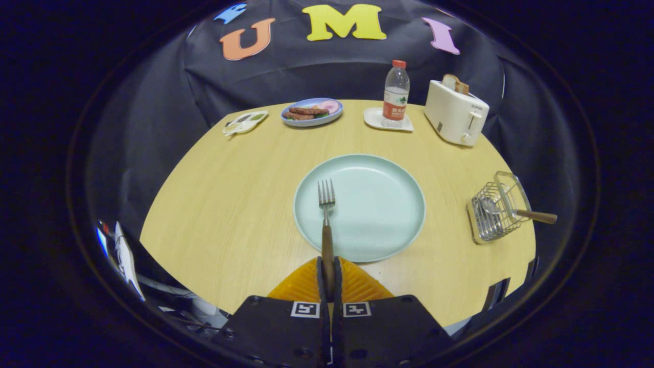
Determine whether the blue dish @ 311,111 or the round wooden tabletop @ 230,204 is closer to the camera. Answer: The round wooden tabletop
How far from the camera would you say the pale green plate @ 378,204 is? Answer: 26.6 centimetres
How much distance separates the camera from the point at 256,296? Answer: 6.5 centimetres
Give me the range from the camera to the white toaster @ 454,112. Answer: 27.8 centimetres
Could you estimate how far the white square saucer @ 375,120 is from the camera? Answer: 44.7 centimetres
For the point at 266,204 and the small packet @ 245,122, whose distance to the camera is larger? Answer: The small packet @ 245,122
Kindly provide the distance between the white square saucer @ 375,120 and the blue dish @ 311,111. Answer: 19.9 centimetres
